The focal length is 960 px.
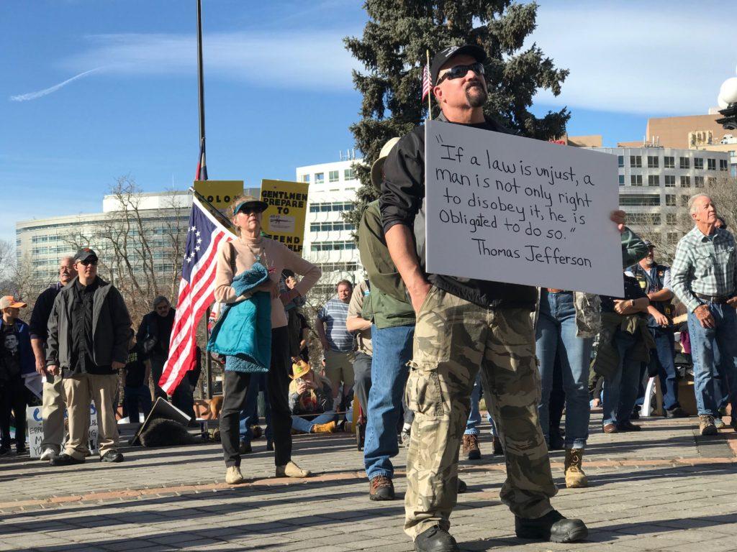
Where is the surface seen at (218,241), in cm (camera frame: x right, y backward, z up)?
(-172, -1102, 39)

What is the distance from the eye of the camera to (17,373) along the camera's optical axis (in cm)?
1244

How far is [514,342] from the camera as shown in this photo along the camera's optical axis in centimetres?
455

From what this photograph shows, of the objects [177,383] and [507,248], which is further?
[177,383]

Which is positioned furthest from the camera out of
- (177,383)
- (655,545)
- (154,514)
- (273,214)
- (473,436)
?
(273,214)

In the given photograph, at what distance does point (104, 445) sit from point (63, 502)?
324 cm

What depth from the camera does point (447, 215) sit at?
441 centimetres

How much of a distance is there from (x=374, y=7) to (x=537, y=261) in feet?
104

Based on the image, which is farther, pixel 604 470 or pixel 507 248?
pixel 604 470

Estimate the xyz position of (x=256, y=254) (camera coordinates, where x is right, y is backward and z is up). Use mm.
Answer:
(-889, -7625, 174)

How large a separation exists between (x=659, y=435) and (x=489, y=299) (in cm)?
634

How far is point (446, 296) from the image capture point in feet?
14.7

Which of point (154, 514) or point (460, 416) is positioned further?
point (154, 514)

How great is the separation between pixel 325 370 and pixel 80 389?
5.59 metres

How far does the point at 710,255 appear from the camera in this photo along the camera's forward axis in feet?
31.7

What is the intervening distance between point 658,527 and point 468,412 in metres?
1.14

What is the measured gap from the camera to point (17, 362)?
1243 cm

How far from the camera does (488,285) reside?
14.7 ft

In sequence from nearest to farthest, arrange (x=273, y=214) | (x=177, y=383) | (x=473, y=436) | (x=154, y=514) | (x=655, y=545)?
(x=655, y=545) < (x=154, y=514) < (x=473, y=436) < (x=177, y=383) < (x=273, y=214)

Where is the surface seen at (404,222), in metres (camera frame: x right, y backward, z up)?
(0.17, -4.55, 0.25)

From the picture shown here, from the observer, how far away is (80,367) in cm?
991

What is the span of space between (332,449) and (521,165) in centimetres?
602

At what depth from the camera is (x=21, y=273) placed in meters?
70.4
